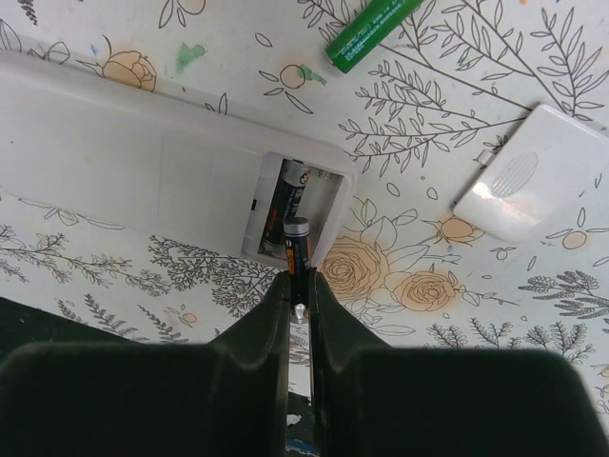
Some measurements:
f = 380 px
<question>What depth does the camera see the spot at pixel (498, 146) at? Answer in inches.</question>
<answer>Looks like 5.3 inches.</answer>
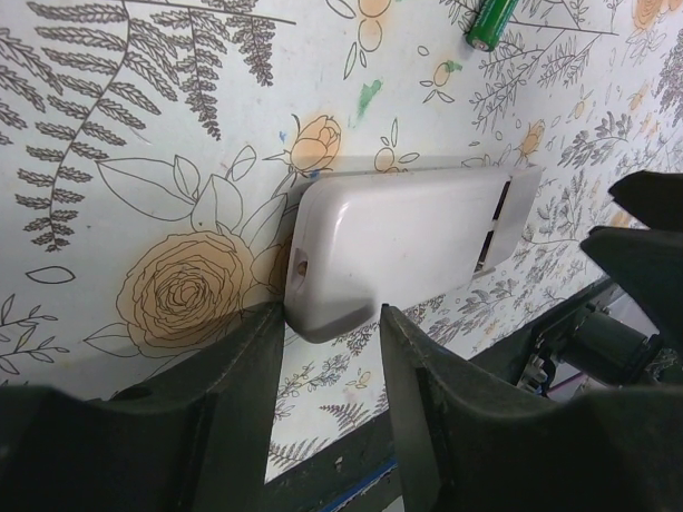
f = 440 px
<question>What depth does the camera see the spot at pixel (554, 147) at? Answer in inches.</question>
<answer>Looks like 9.5 inches.</answer>
